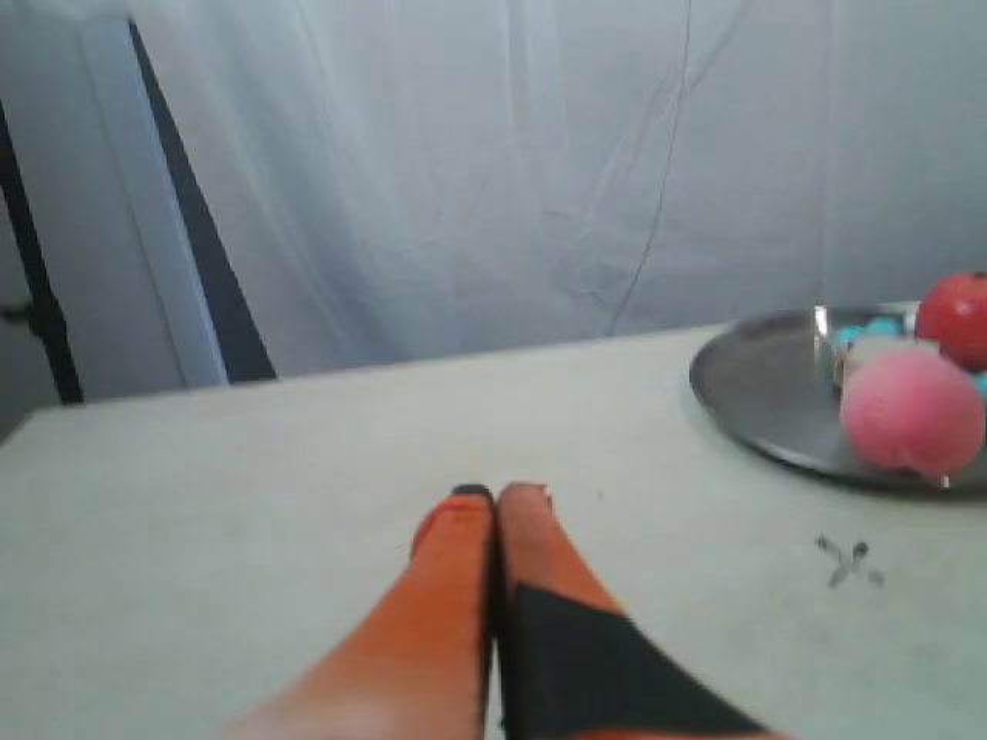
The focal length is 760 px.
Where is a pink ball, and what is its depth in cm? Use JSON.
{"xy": [913, 412], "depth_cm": 44.3}
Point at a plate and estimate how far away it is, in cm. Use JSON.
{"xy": [759, 376], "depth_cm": 61.5}
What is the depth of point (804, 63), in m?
0.759
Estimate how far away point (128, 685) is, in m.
0.397
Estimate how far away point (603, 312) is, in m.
0.860
